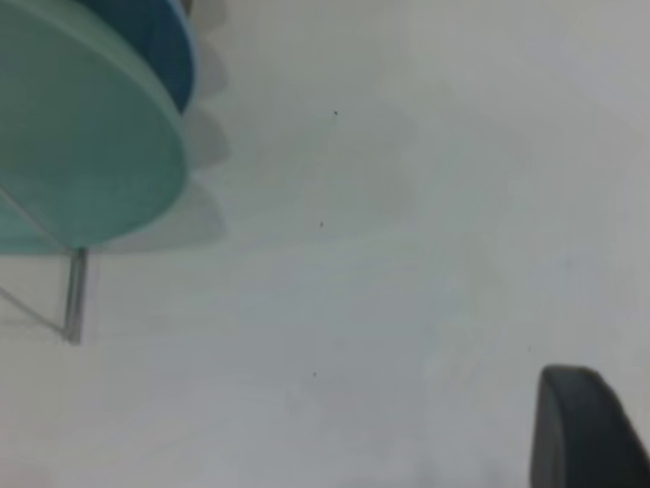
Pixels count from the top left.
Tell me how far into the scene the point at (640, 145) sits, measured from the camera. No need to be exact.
approx. 43 centimetres
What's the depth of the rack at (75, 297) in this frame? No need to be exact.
approx. 39 centimetres
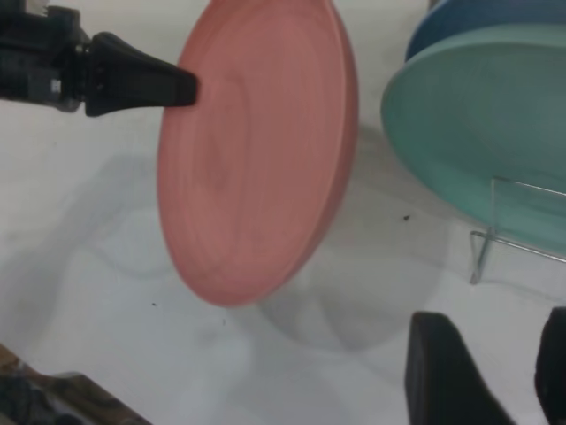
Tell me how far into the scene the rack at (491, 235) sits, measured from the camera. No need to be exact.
approx. 39 centimetres
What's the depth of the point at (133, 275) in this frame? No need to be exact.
approx. 54 centimetres
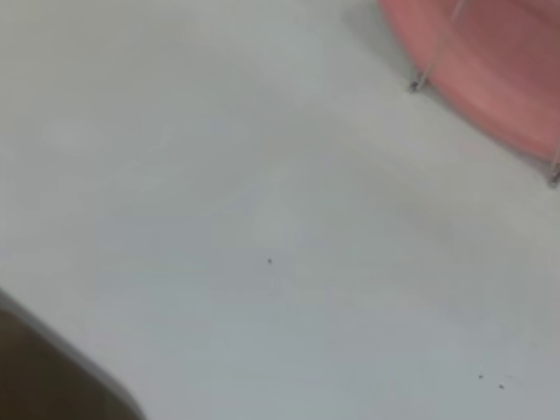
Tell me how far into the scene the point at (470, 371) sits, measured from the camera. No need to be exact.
approx. 46 centimetres
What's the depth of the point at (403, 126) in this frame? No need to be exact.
approx. 52 centimetres
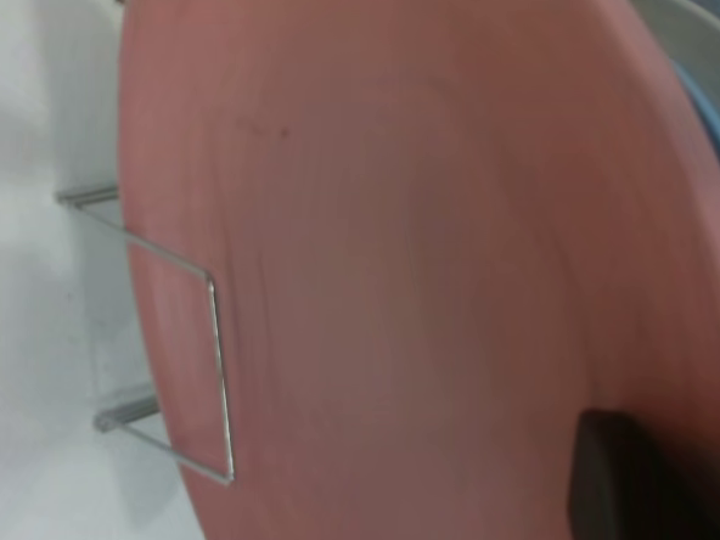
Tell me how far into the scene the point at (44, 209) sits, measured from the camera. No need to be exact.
approx. 26 centimetres
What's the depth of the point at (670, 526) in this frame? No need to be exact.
approx. 9 centimetres
